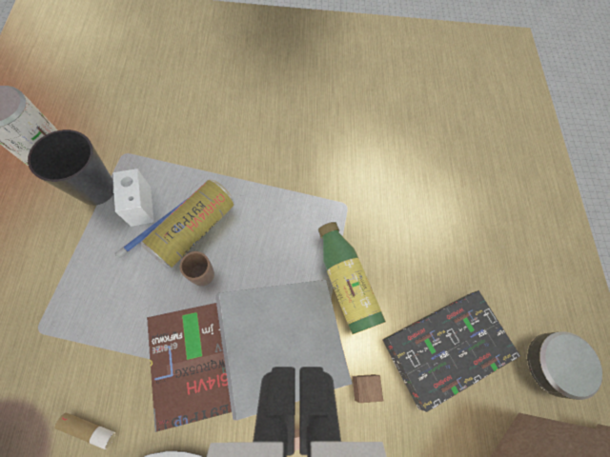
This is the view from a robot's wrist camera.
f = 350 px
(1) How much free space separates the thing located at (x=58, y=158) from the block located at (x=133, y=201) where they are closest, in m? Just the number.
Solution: 0.013
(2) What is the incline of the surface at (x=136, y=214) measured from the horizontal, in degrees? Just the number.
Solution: 90
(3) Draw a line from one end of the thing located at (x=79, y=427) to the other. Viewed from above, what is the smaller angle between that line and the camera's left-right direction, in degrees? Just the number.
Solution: 20
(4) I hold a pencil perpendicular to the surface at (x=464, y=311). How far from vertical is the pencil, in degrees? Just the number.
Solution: 0
